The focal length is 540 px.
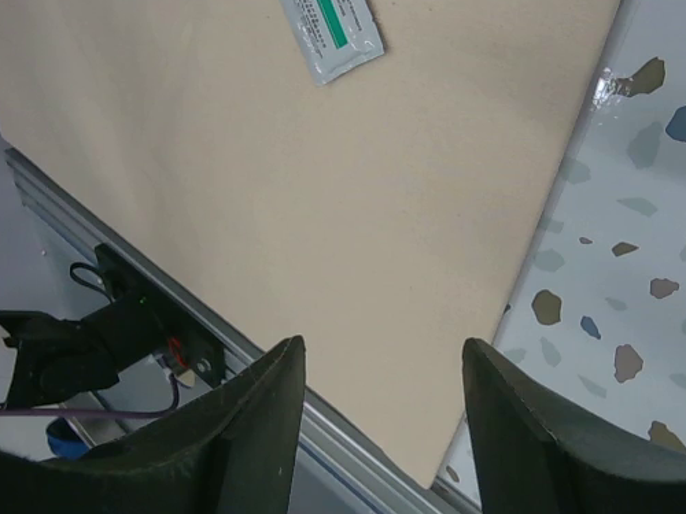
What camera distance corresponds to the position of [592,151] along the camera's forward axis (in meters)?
0.192

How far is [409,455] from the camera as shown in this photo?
13.96 inches

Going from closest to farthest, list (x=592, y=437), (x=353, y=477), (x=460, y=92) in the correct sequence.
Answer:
(x=592, y=437) < (x=460, y=92) < (x=353, y=477)

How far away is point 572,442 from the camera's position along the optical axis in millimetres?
73

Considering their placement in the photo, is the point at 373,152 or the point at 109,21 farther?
the point at 109,21

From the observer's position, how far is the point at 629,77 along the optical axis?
17.3 cm

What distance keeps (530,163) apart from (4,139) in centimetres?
62.6

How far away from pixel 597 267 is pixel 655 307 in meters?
0.026

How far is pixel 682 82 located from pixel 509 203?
7.7cm

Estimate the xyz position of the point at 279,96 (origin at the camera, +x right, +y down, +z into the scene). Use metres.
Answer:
(-0.033, -0.085, 0.293)

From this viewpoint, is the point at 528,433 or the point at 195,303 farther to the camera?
the point at 195,303

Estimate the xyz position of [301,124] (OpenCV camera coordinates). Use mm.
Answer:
(-21, -70, 290)

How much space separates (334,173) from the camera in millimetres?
289

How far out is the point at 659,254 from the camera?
19.0cm

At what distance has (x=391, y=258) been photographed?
0.942 feet

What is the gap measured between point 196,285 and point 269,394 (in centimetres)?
38.1

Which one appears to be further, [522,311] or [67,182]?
[67,182]

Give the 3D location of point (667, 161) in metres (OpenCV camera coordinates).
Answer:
(0.110, -0.033, 0.175)

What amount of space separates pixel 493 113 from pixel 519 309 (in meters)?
0.092

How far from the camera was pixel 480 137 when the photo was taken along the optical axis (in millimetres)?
219

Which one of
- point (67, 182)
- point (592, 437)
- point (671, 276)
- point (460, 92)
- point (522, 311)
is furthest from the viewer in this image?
point (67, 182)

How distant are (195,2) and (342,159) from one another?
4.81 inches

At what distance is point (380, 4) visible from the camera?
224 millimetres
